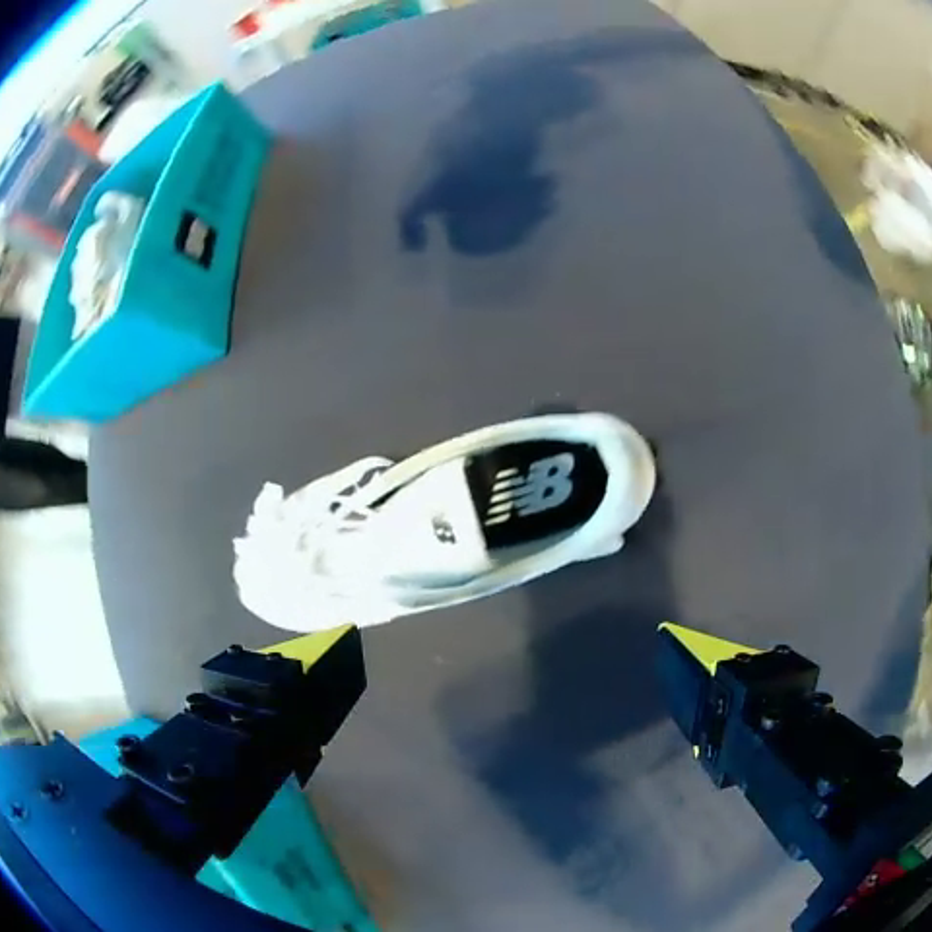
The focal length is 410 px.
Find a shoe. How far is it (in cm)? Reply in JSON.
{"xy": [499, 505], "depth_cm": 24.0}
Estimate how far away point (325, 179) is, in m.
0.321
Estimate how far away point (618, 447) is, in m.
0.171
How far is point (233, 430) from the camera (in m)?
0.308
